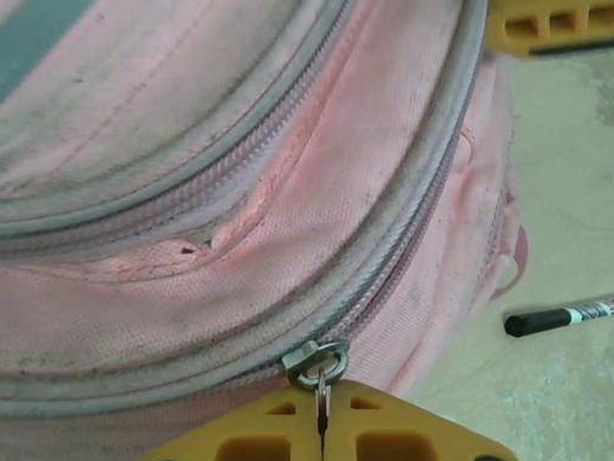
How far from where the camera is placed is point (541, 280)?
28.8 cm

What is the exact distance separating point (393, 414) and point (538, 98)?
1.174 feet

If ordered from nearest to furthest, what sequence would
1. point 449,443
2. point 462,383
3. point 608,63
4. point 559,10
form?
point 449,443
point 559,10
point 462,383
point 608,63

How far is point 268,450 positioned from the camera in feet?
0.238

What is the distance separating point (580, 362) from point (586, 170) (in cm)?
15.2

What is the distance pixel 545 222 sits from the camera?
1.015ft

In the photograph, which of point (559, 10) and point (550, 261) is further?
point (550, 261)

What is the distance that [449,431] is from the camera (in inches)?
2.73

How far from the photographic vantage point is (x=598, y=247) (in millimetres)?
318

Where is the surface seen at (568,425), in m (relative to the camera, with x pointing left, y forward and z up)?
(-0.145, 0.254, -0.108)

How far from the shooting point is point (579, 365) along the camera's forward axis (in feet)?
0.894

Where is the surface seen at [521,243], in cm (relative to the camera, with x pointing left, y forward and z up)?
(-13.6, 29.4, -0.8)

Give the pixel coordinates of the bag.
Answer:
[239,186]

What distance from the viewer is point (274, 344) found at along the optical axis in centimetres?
8.4

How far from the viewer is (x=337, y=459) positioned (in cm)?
6.3

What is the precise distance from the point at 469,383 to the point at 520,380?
0.113 feet

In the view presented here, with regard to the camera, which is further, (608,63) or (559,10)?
(608,63)

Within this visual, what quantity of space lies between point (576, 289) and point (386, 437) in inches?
10.84
